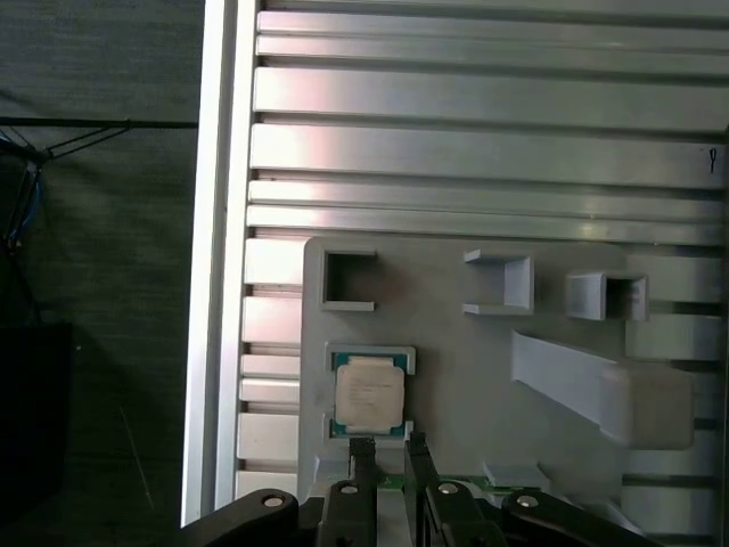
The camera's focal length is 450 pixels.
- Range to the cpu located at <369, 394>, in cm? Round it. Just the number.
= 29
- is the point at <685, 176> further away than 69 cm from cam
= Nope
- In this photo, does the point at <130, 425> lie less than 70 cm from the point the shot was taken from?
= Nope
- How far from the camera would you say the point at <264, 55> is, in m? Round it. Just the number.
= 0.32
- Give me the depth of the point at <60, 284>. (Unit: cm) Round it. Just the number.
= 118
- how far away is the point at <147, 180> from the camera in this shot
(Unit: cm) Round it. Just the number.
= 119
